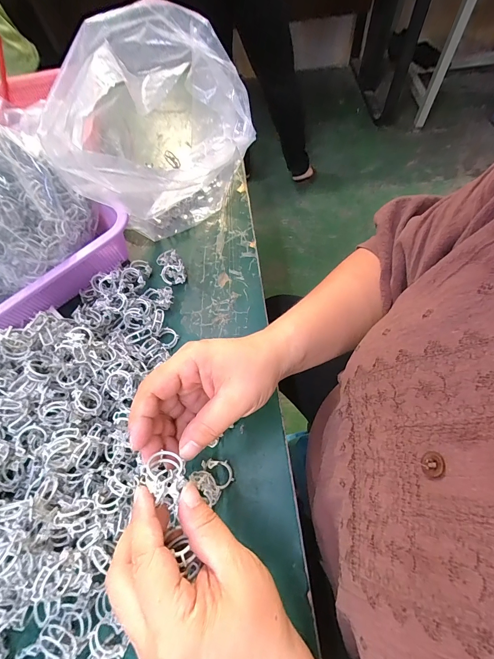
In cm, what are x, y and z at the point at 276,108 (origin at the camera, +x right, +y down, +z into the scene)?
(10.8, -80.3, 113.0)

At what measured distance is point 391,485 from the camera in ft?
0.586

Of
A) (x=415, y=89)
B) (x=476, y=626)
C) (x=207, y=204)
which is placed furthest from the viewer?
(x=415, y=89)

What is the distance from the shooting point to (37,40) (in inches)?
54.17

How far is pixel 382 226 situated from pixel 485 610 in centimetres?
27.8

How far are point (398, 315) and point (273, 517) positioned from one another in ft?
0.685

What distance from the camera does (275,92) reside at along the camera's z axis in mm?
1064

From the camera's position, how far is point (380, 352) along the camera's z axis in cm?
21.9

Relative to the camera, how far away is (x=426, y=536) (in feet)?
0.503

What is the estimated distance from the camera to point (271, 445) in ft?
1.004

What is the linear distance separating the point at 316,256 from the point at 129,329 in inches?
42.89

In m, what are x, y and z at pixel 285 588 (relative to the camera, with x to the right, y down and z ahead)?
(0.032, 0.217, 0.254)

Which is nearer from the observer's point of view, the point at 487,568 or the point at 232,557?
the point at 487,568

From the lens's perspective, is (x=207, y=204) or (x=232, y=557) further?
(x=207, y=204)

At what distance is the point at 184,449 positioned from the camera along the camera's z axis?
0.211 meters

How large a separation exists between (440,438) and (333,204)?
4.687ft

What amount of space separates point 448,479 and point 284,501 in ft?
0.546

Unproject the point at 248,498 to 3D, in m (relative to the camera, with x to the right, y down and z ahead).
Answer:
(0.001, 0.159, 0.287)

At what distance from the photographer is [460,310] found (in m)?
0.180

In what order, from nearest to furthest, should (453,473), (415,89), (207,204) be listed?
1. (453,473)
2. (207,204)
3. (415,89)

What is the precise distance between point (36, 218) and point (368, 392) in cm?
38.9

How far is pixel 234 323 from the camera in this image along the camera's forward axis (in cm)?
36.9

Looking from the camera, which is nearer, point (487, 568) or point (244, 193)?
point (487, 568)
